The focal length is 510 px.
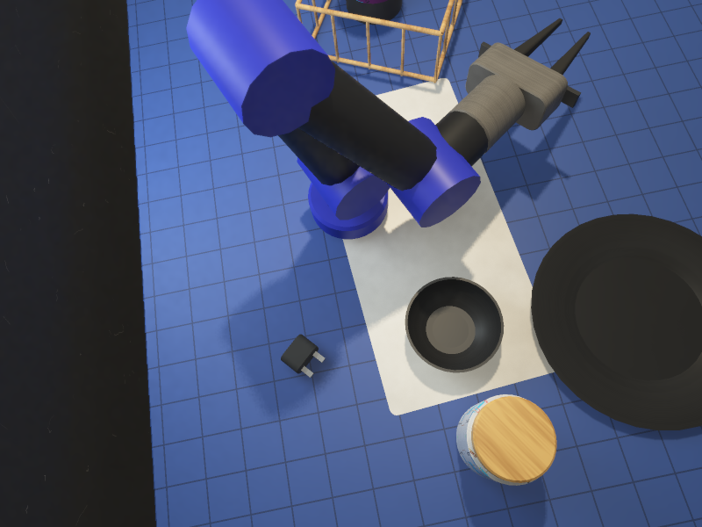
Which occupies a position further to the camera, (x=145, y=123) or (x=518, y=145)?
(x=145, y=123)

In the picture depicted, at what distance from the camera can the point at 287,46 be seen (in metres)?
0.339

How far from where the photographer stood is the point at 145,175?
0.723m

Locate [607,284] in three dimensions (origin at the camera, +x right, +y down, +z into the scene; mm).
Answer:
(313, 25, 621)

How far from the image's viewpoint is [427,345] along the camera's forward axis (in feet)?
1.990

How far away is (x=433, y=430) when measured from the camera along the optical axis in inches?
22.92

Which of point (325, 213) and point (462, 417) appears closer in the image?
point (462, 417)

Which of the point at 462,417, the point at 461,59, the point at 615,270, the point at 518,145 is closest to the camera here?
the point at 462,417

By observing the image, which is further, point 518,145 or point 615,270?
point 518,145

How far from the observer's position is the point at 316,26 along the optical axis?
2.569ft

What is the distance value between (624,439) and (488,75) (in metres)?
0.436

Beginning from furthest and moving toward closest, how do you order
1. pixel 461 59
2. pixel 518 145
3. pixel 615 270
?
pixel 461 59 → pixel 518 145 → pixel 615 270

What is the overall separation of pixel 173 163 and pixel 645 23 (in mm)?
720

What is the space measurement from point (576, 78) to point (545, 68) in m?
0.191

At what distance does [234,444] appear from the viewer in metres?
0.592

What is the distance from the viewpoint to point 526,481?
0.462 m

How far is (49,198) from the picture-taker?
65.7 cm

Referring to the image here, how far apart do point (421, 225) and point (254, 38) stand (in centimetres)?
26.3

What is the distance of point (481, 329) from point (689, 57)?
0.510 metres

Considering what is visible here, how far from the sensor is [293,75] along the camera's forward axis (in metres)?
0.357

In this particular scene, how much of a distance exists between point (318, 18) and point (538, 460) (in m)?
0.682

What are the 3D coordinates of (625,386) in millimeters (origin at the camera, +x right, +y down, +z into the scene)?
(310, 138, 577)

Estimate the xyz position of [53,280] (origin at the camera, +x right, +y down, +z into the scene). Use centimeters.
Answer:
(-36.7, 2.1, 62.8)
